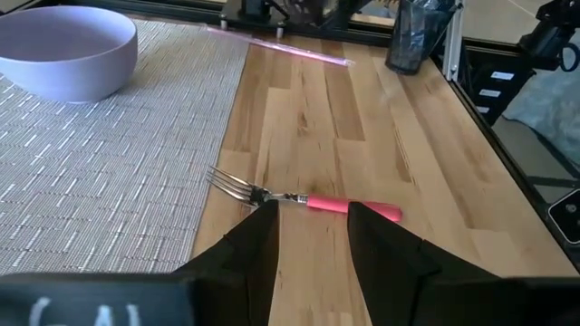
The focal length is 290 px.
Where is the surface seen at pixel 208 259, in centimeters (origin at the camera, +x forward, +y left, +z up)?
(6.2, 1.8, -2.0)

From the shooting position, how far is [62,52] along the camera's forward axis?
376mm

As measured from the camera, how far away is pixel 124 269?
228 millimetres

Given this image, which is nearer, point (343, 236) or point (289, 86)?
point (343, 236)

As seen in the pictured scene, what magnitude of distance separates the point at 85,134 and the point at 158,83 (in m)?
0.125

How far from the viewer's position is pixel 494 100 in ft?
2.190

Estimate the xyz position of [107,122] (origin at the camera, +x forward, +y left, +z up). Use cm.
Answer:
(34.2, 21.8, 5.2)

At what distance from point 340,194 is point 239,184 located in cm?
10.6

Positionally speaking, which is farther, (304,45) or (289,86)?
(304,45)

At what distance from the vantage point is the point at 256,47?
52.8 cm

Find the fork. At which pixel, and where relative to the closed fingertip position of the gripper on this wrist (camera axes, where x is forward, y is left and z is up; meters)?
[299,199], offset (0.182, 0.003, -0.013)

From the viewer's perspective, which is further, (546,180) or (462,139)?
(546,180)

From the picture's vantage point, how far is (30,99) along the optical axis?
0.355m

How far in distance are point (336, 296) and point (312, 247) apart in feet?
0.151

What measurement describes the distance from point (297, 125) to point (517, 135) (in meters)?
2.357

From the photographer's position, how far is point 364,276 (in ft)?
0.291

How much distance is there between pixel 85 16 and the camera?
1.231 ft

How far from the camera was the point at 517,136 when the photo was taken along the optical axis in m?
2.078
